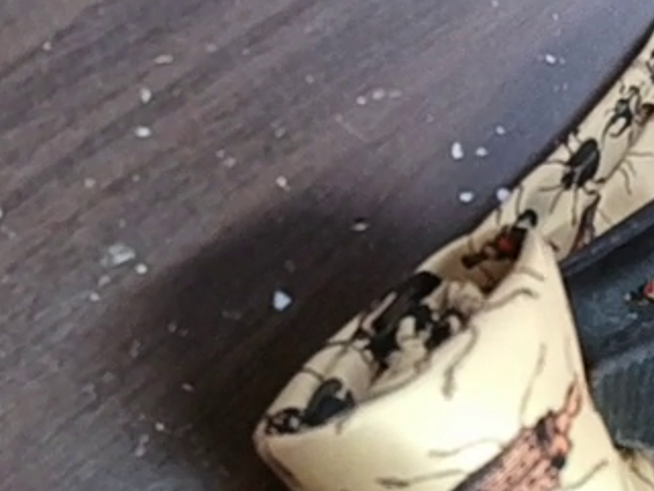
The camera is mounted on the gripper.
Comparing how far the point at (536, 294) and the point at (432, 239) are from the camera, the farther is the point at (432, 239).
Looking through the camera, the point at (622, 437) is about 9.8 cm away.
From the lens, the point at (610, 377) is about 9.4 cm away.
